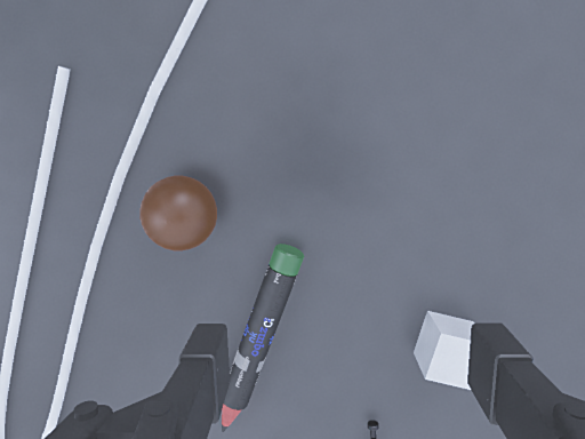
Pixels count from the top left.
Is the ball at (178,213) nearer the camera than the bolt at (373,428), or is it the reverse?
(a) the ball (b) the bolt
(a)
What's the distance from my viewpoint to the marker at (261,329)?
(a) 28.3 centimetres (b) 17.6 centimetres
(a)
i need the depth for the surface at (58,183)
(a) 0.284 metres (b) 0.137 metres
(a)
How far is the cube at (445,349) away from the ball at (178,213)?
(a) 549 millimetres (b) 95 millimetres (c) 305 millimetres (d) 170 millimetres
(d)
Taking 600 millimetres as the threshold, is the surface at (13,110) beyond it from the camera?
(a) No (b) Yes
(a)
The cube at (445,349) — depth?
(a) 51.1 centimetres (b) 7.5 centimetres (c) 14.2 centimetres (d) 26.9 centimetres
(d)
